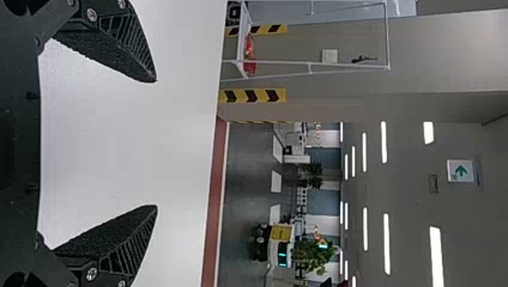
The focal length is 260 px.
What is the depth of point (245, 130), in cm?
409.2
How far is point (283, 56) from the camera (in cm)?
229.8
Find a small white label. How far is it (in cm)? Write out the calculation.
Location: (460, 170)
Endpoints: (461, 160), (461, 181)
Span in the image = 181 - 160 = 21 px
Physical span ≈ 20.9 cm
Distance from the camera = focal length · physical span / span in the image = 260 · 20.9 / 21 = 258.8 cm
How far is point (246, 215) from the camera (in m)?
4.208
